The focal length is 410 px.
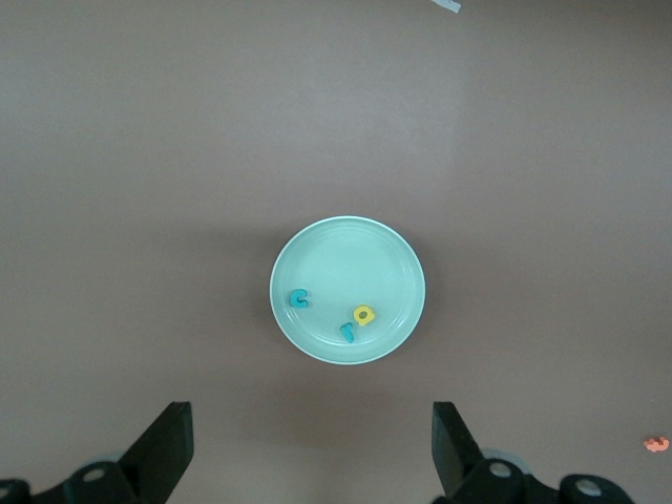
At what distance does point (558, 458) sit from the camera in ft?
1.964

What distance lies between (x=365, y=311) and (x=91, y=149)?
1.323ft

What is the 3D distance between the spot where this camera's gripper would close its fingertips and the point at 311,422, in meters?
0.458

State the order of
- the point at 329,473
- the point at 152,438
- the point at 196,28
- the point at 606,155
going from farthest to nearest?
the point at 329,473 → the point at 606,155 → the point at 196,28 → the point at 152,438

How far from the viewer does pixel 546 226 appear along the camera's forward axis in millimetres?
527

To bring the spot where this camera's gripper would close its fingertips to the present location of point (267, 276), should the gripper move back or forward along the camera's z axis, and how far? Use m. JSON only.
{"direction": "forward", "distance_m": 0.376}

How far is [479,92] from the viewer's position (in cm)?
49.1

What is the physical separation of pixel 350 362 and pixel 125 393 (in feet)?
1.069

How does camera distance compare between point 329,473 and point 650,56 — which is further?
point 329,473

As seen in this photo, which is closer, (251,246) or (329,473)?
(251,246)

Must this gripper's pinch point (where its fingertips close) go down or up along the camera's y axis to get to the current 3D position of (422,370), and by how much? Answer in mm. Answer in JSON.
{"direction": "down", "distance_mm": 97}

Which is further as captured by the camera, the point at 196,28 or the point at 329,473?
the point at 329,473

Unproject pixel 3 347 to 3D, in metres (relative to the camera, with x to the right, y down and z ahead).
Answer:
(-0.465, 0.125, 0.560)

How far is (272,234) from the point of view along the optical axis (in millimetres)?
529

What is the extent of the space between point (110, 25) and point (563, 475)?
0.862m

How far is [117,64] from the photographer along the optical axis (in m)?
0.484

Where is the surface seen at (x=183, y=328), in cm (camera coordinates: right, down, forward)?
(-21.3, 9.8, 55.5)

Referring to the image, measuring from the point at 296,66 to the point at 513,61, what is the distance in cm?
26.0

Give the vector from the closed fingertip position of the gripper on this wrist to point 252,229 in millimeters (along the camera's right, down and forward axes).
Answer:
(-102, -97, 363)

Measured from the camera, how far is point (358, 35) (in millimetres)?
477

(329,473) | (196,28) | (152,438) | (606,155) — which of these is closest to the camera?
(152,438)

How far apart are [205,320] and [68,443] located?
11.35 inches

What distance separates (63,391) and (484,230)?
0.626m

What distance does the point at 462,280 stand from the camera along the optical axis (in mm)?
542

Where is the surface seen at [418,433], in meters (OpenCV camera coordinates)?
(0.115, 0.257, 0.589)

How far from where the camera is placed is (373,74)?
487mm

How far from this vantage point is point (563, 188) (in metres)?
0.516
